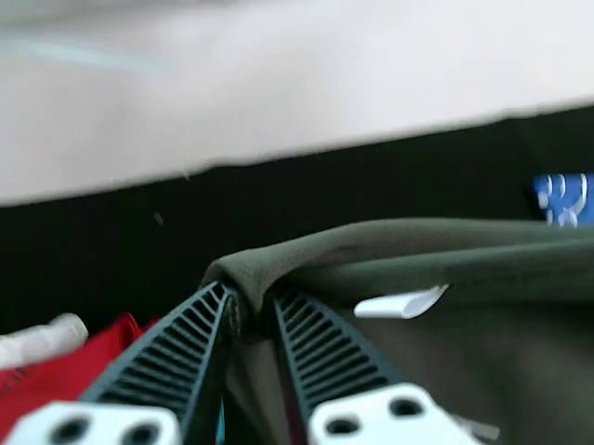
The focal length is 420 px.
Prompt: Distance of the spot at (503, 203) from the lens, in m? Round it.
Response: Roughly 0.50 m.

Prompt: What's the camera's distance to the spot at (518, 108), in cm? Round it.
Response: The camera is 52 cm from the spot at (518, 108).

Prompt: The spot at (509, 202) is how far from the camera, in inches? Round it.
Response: It's 20 in away.

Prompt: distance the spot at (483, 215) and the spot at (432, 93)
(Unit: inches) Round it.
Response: My estimate is 6 in.

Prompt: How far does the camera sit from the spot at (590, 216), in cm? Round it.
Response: Its depth is about 45 cm.

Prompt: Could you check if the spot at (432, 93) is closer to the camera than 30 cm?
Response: No

